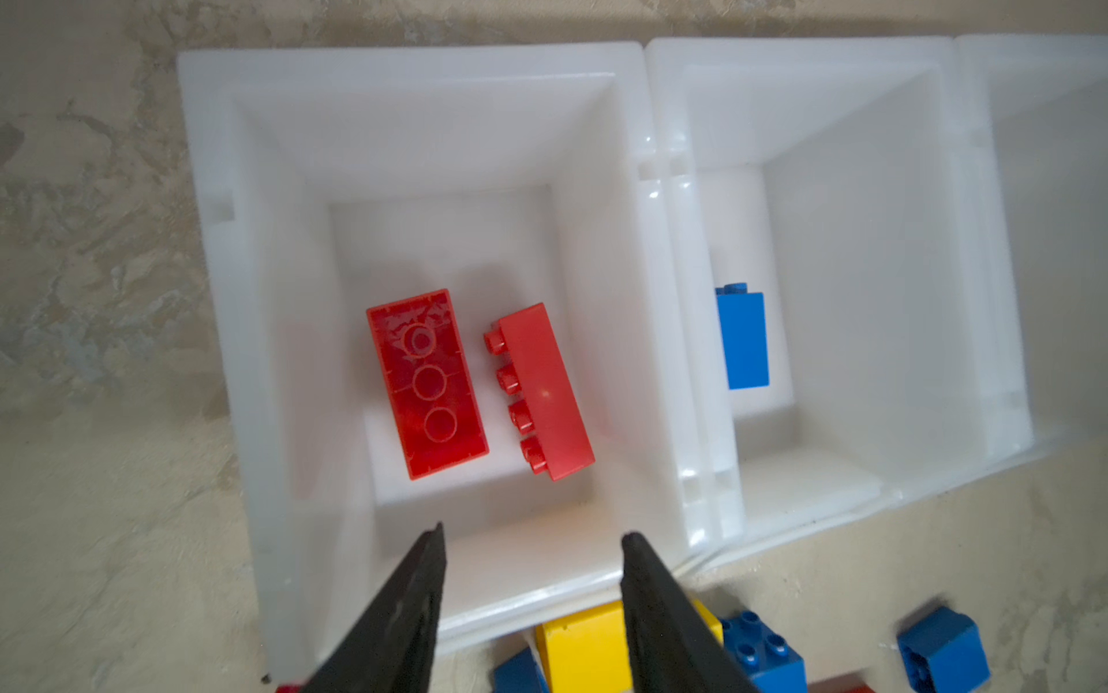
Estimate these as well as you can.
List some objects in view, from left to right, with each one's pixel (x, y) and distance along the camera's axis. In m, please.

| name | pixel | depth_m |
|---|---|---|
| white plastic bin | [332, 186] | 0.151 |
| red toy brick | [416, 339] | 0.151 |
| red toy brick | [556, 442] | 0.151 |
| yellow toy brick | [586, 651] | 0.155 |
| blue toy brick | [741, 312] | 0.166 |
| blue toy brick | [764, 656] | 0.179 |
| white plastic bin | [837, 180] | 0.174 |
| blue toy brick | [944, 652] | 0.212 |

